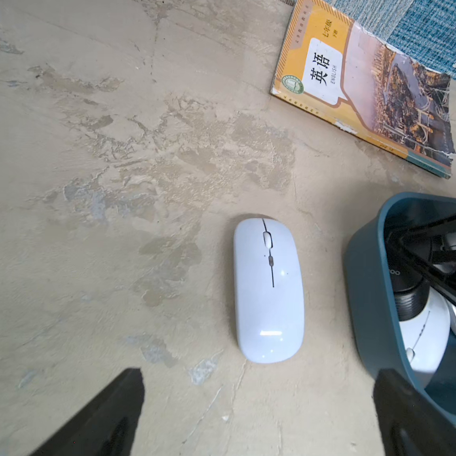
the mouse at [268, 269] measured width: 54 mm
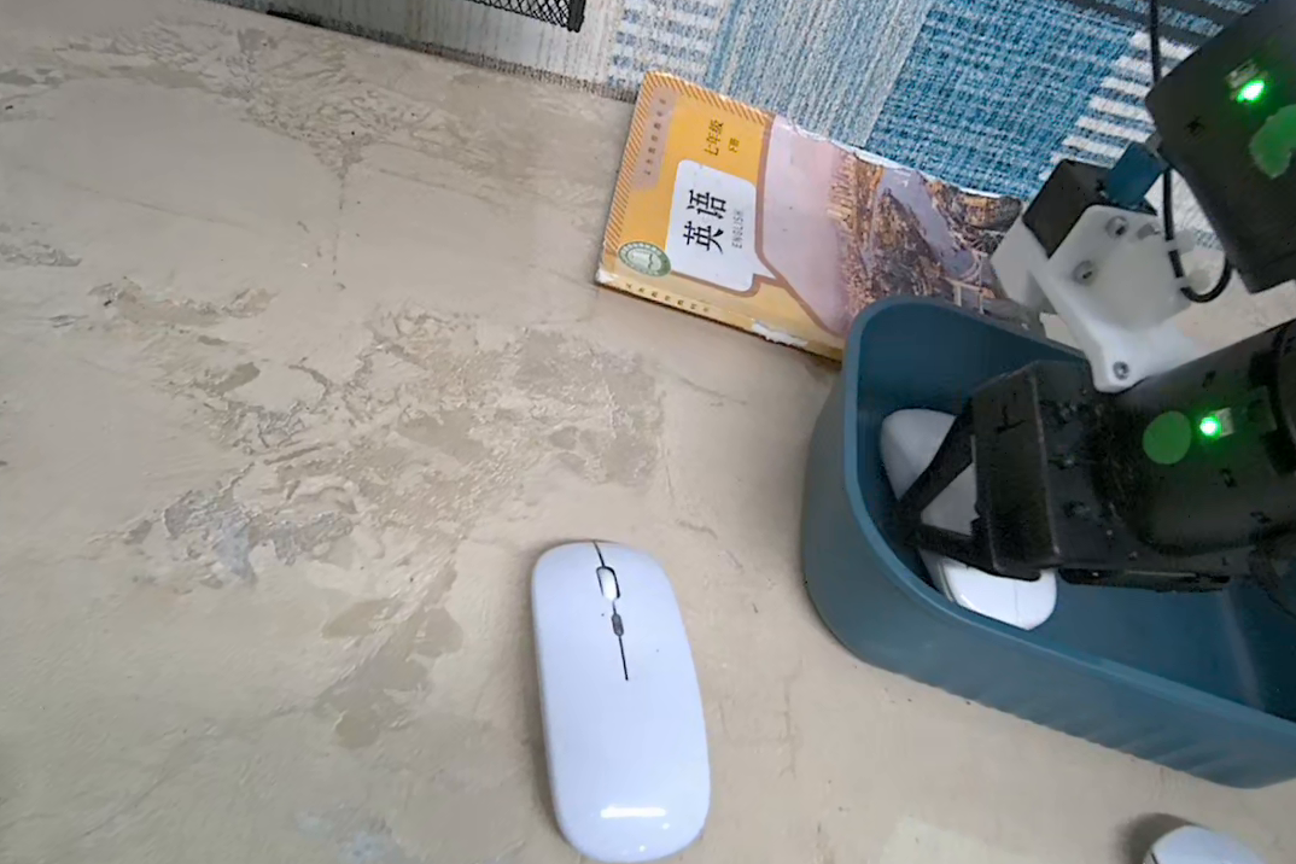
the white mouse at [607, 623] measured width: 54 mm
